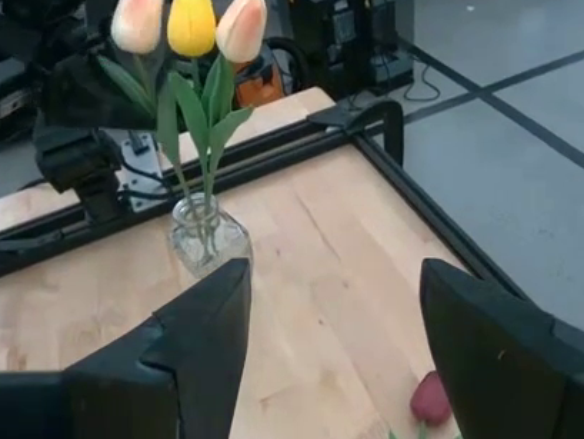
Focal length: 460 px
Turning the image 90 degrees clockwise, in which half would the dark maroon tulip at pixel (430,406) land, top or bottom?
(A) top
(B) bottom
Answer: (B) bottom
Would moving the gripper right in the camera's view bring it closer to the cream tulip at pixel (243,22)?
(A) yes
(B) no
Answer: (B) no
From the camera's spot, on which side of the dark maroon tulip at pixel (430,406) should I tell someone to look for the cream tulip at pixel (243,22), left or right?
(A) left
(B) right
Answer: (A) left
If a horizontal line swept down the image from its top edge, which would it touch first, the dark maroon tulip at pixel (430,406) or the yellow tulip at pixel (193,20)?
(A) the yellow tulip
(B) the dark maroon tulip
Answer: (A) the yellow tulip
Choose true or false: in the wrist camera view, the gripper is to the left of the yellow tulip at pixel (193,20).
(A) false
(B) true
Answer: (A) false
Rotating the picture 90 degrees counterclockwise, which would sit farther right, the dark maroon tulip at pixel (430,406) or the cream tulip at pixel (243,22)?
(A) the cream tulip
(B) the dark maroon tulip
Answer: (B) the dark maroon tulip
